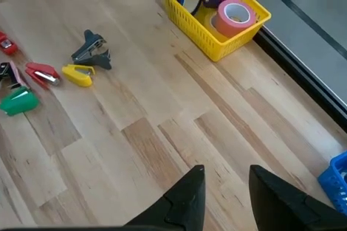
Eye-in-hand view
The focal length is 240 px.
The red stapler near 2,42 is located forty centimetres from the end effector's fingertips.
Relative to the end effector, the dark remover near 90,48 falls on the left.
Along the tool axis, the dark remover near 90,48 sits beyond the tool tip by twenty-seven centimetres.
